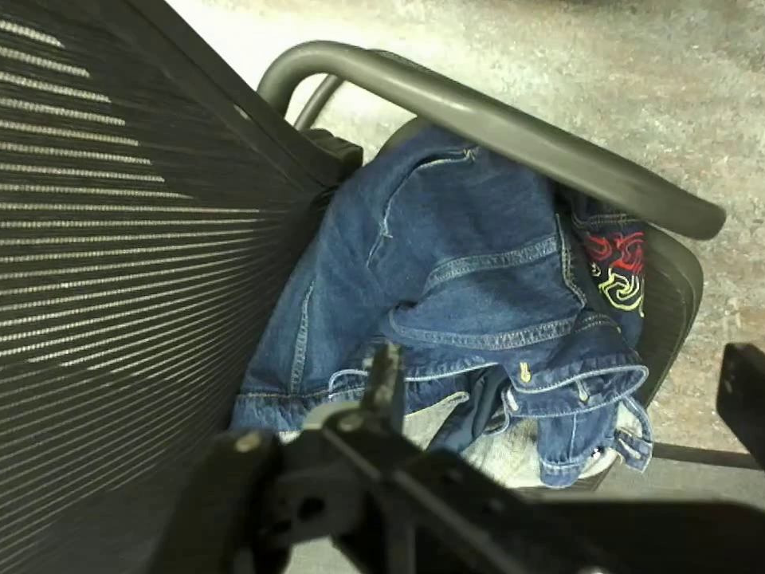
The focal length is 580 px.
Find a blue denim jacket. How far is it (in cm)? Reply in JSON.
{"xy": [445, 269], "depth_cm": 46.3}
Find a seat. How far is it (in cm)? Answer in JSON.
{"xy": [134, 186], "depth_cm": 33.5}
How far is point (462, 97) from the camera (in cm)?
42.6
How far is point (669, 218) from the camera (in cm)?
44.0
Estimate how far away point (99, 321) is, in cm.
38.7
